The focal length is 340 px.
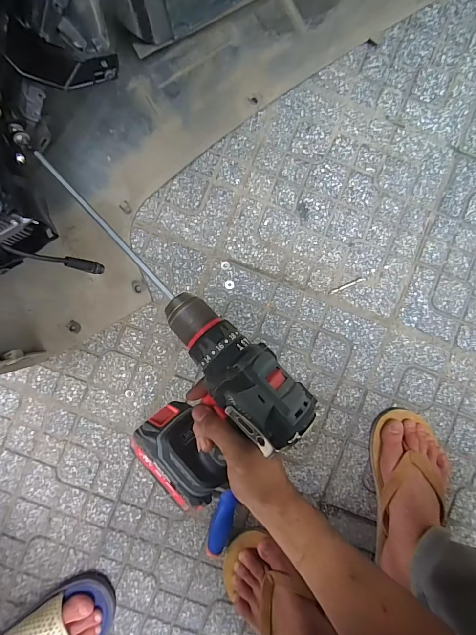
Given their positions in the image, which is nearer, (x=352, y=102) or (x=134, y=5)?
(x=134, y=5)

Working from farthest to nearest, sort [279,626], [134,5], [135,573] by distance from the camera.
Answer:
[135,573], [279,626], [134,5]

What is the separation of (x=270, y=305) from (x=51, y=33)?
0.406 m

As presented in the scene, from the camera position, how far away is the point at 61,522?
52.2cm

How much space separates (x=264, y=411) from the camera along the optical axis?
268mm

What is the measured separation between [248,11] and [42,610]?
94.1 centimetres

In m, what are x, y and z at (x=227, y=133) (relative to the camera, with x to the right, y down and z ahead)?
(-0.017, -0.286, 0.529)

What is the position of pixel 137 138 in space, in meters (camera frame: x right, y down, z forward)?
(-0.156, -0.277, 0.526)

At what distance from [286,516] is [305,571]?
0.060 meters

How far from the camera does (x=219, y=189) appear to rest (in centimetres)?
53.3

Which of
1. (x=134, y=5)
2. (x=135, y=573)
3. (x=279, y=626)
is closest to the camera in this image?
(x=134, y=5)

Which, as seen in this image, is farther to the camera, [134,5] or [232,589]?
[232,589]

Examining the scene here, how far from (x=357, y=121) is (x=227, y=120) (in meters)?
0.206

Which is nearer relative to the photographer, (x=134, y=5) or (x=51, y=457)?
(x=134, y=5)

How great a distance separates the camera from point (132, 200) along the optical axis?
1.724ft

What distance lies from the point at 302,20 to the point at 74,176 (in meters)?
0.424

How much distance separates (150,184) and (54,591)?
2.079ft

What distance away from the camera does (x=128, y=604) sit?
1.713ft

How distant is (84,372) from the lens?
524mm

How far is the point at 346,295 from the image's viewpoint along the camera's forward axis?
1.766 ft

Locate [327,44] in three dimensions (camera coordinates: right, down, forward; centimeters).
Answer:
(13.7, -42.0, 52.2)

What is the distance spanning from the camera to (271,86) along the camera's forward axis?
1.704 feet

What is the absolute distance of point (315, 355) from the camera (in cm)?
53.6
